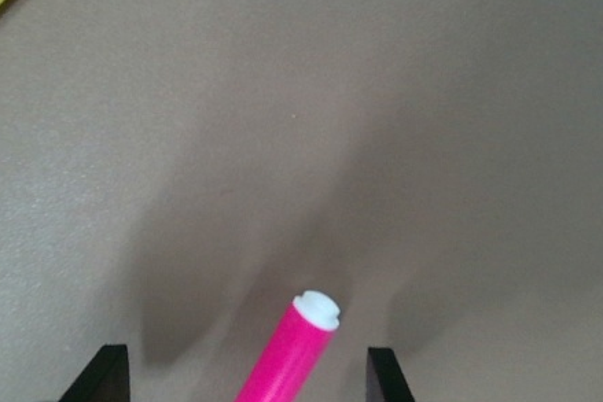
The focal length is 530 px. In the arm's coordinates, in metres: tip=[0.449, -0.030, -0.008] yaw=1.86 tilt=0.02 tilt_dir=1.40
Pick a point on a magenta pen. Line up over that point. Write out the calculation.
Magenta pen: at (304, 332)
Spot straight below the gripper: (252, 371)
Offset right in the image: about 0.016 m
Offset up in the image: about 0.016 m
Image right, in the arm's axes = (cos(yaw), sin(yaw)) = (cos(1.86), sin(1.86)) = (-0.285, 0.958)
Image up, in the arm's axes = (-sin(yaw), cos(yaw)) = (-0.958, -0.285)
Move = offset right * image right + offset up * image up = 0.016 * (-0.285, 0.958) + 0.016 * (-0.958, -0.285) = (-0.020, 0.011) m
Target = tip + move = (0.449, -0.030) + (-0.020, 0.011) = (0.429, -0.019) m
Length of the move = sqrt((-0.020)^2 + 0.011^2) = 0.023 m
Already lined up (within 0.02 m)? 0.023 >= 0.02, so no
